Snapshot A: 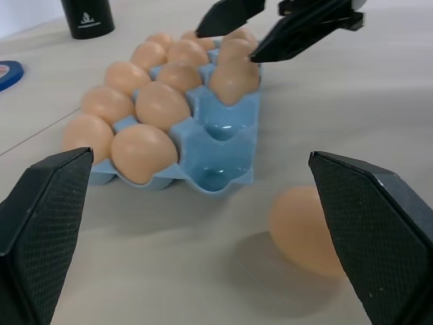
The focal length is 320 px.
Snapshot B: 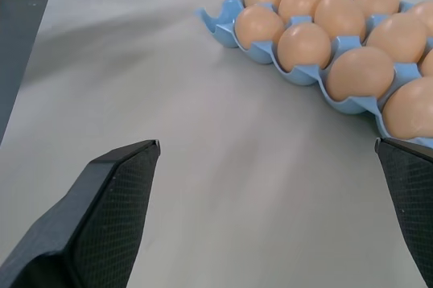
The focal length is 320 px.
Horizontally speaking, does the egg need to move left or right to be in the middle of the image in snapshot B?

left

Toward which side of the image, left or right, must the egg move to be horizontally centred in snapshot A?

right

